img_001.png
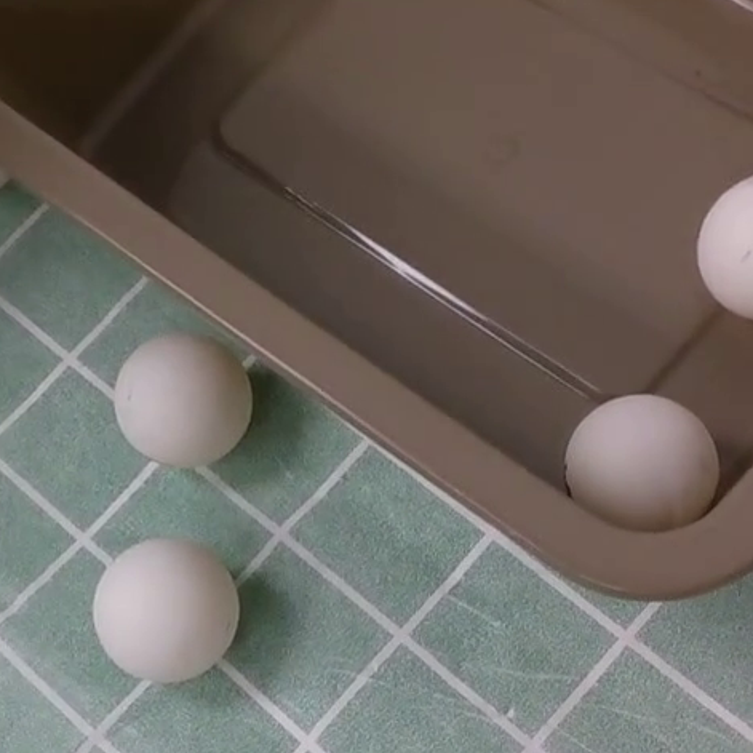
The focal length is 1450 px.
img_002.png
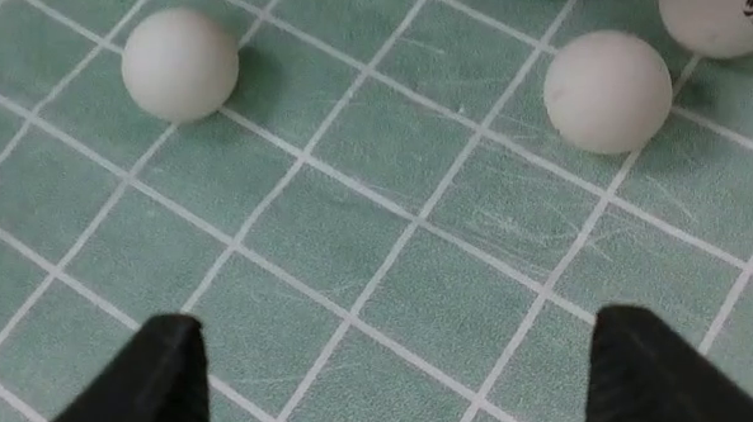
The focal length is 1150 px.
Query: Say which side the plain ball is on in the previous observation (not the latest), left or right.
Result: left
